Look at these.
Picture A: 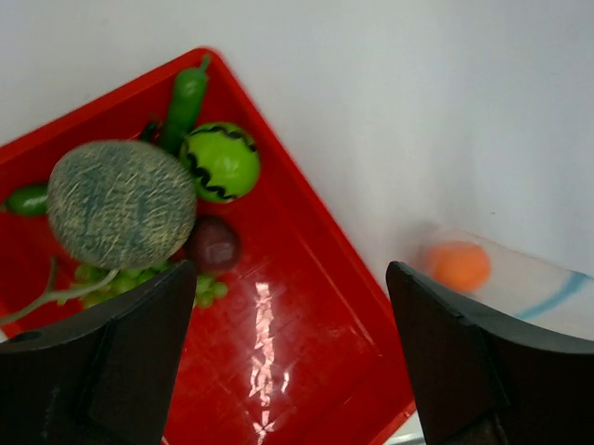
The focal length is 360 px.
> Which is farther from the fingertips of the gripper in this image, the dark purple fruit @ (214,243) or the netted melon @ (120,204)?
the dark purple fruit
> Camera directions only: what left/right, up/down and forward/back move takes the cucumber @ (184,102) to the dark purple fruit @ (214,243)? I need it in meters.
0.026 metres to the right; 0.136 metres down; 0.014 metres forward
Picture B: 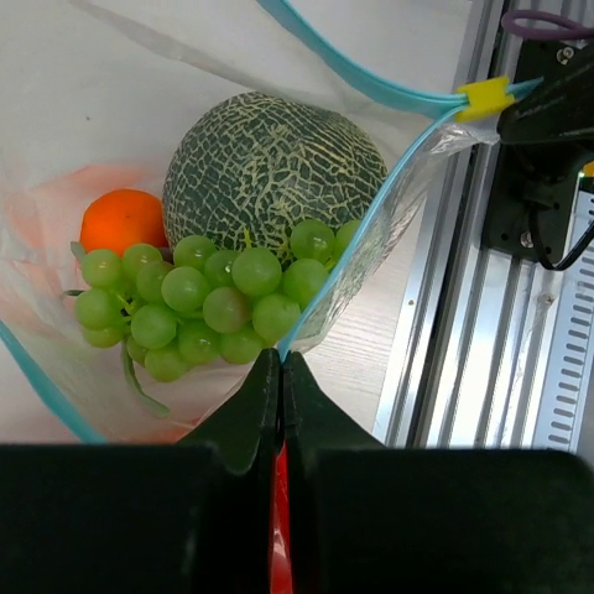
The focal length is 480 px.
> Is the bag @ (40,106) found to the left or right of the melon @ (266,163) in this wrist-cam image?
left
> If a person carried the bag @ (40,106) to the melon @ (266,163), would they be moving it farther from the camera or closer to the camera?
closer
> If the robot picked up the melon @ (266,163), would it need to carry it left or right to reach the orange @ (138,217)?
left
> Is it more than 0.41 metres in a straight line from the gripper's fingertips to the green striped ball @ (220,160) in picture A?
nope
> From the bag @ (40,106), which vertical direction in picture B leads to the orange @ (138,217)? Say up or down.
down
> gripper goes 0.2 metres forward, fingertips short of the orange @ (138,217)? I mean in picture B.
nope
